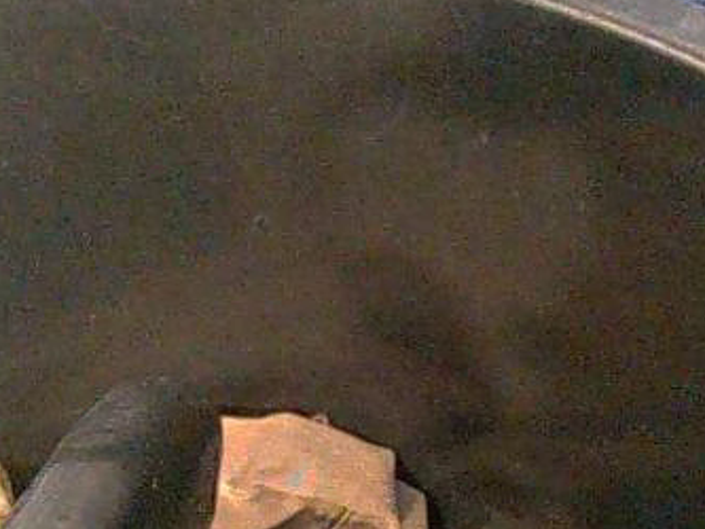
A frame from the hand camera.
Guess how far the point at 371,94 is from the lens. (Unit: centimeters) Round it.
15

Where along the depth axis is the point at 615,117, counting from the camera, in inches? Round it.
5

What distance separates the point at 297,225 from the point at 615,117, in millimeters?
86

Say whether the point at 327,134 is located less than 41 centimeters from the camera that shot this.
yes

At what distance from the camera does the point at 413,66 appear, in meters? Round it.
0.14

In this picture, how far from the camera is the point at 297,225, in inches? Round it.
8

